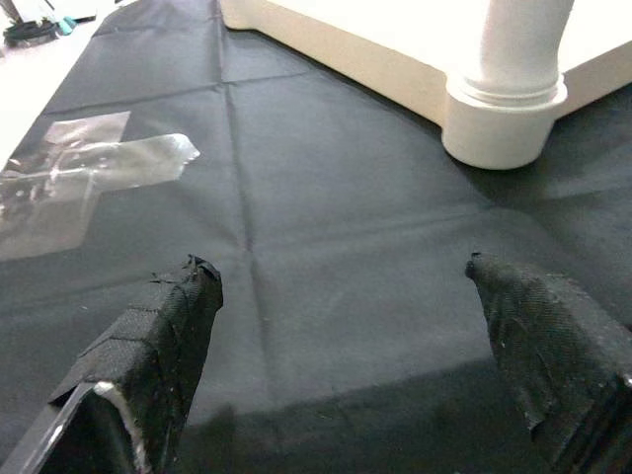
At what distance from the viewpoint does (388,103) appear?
0.287 metres

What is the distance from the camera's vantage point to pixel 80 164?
259 mm

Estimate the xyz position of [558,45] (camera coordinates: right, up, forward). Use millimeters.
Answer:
(116, 92, 190)

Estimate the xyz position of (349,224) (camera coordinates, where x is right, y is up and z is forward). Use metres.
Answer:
(0.015, 0.005, 0.194)

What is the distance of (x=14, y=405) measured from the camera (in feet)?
0.461

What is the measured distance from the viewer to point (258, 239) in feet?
0.635

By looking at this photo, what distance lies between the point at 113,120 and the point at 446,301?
0.919 feet

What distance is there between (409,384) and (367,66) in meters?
0.242

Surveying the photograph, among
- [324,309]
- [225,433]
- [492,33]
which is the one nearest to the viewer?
[225,433]

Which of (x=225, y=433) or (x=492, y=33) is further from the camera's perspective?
(x=492, y=33)

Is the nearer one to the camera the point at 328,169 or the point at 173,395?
the point at 173,395

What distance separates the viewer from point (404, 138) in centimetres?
24.7

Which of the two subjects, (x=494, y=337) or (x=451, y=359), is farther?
(x=451, y=359)

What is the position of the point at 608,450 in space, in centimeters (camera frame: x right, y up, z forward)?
(4.6, -3.4, 6.2)

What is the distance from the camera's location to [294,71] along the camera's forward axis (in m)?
0.342

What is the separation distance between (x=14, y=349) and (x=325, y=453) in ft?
0.427

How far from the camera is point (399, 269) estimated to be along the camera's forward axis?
6.74 inches

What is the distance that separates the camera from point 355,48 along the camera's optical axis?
0.307m

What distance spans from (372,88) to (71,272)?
0.236 metres

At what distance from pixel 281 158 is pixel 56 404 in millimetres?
203

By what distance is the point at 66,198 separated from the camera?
231 mm

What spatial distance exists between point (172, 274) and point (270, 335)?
0.245 ft

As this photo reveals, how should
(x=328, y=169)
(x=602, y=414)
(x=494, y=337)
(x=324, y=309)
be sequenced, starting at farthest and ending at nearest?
(x=328, y=169) > (x=324, y=309) > (x=494, y=337) > (x=602, y=414)
